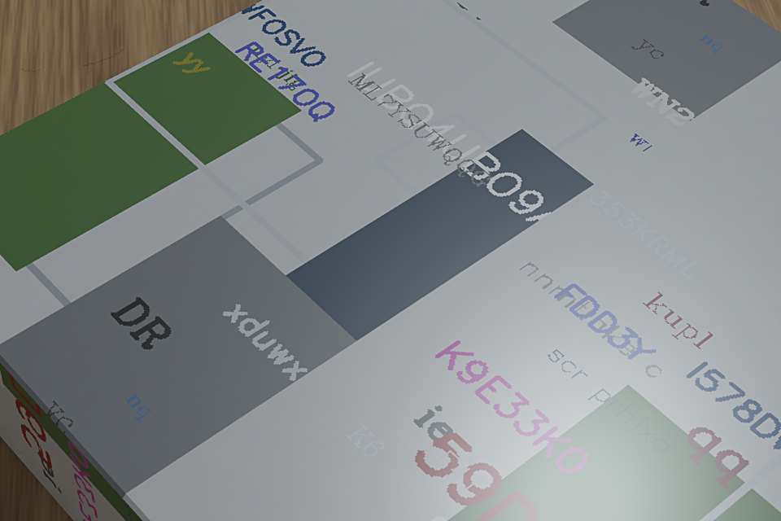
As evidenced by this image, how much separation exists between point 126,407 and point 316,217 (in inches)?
2.38

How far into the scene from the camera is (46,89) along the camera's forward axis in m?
0.414

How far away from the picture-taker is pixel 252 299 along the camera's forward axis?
325 millimetres

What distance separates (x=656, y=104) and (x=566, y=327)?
7.0cm

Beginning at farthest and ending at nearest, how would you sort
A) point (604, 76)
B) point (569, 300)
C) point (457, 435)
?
point (604, 76), point (569, 300), point (457, 435)

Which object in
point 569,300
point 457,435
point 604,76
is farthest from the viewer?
point 604,76

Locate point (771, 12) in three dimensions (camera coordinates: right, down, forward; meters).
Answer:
(0.104, -0.068, 0.446)

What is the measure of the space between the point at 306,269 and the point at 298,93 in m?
0.053

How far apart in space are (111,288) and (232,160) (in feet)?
0.140

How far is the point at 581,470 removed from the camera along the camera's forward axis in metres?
0.301

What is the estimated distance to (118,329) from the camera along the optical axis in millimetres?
319

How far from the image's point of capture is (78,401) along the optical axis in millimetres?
307

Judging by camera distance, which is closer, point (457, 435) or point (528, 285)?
point (457, 435)

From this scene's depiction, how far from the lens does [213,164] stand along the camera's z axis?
1.147 feet

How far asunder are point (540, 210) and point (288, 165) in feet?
0.180

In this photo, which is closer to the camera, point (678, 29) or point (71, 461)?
point (71, 461)

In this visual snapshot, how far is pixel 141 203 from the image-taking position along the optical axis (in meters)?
0.341

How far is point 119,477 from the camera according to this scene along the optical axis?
296mm

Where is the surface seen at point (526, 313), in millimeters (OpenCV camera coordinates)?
(27, 11, 325)

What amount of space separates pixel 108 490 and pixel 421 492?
0.188ft

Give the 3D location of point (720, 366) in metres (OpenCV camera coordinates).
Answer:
(0.064, 0.021, 0.318)

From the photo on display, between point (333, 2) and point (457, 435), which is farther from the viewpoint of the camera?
point (333, 2)

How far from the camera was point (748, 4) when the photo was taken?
44.8cm
